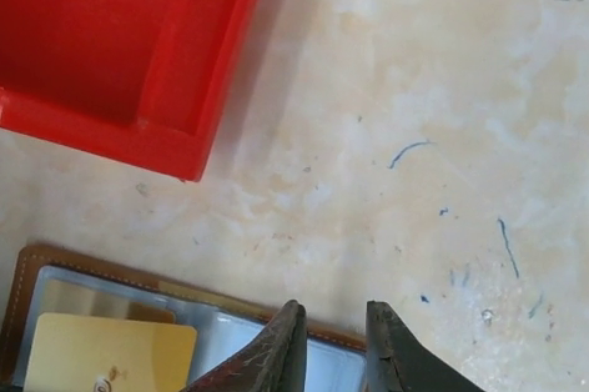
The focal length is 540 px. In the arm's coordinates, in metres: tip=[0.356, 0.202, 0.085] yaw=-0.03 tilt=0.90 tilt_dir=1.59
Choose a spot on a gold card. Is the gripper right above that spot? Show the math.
Gold card: pixel (107, 363)
Where the gripper would land: (350, 291)
Error right in the image ≈ -0.088 m
Error up in the image ≈ -0.026 m
Image right, in the arm's axes = (cos(yaw), sin(yaw)) = (cos(-0.03), sin(-0.03)) = (1.000, -0.030)
Image up, in the arm's axes = (-sin(yaw), cos(yaw)) = (0.030, 1.000)
Move = error right × image right + error up × image up = -0.088 × (1.000, -0.030) + (-0.026) × (0.030, 1.000) = (-0.089, -0.023) m
New position = tip + move = (0.356, 0.202) + (-0.089, -0.023) = (0.267, 0.179) m
Length of the move = √((-0.089)² + (-0.023)²) = 0.092 m
Lined up (within 0.02 m)? 0.092 ≥ 0.02, so no
